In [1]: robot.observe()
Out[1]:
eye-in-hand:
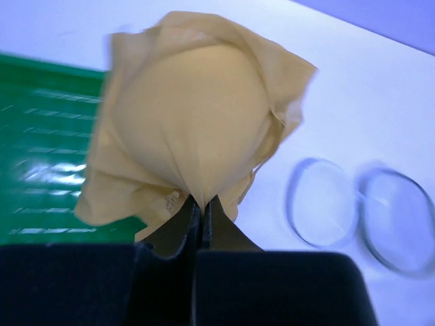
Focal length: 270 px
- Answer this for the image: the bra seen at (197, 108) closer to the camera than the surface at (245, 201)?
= Yes.
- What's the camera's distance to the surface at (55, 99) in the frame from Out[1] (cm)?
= 36.1
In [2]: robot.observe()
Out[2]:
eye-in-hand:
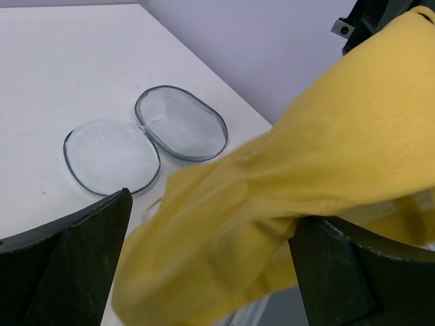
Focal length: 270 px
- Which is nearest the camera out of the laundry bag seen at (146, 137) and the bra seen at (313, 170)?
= bra
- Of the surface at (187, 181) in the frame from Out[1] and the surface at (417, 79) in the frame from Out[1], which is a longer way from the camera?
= surface at (417, 79) in the frame from Out[1]
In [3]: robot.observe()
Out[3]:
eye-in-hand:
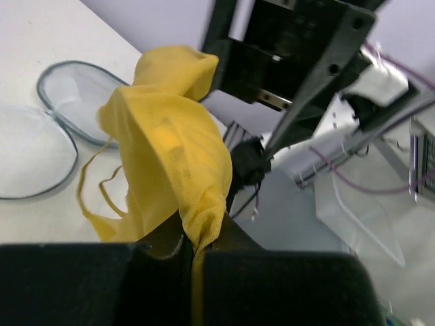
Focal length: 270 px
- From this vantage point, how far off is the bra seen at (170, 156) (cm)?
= 9.7
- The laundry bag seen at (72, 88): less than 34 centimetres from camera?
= No.
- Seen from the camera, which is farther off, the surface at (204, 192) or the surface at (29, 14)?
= surface at (29, 14)
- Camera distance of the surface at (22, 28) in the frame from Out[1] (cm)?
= 36.5
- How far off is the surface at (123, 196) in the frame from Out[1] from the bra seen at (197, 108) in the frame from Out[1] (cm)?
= 6.8
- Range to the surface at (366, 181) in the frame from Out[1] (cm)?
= 54.3
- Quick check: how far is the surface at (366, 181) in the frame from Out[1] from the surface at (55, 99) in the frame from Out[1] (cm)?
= 57.3
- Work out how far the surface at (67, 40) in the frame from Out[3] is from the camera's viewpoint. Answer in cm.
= 59.9
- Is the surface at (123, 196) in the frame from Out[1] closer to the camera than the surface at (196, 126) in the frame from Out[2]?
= Yes.
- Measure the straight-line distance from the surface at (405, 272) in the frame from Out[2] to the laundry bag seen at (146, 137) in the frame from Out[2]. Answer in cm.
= 53.5
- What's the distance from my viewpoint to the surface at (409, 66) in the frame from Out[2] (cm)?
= 11.2
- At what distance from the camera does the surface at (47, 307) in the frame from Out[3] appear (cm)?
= 2.9
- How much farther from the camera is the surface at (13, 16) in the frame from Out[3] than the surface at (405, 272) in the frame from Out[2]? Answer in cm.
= 48.7
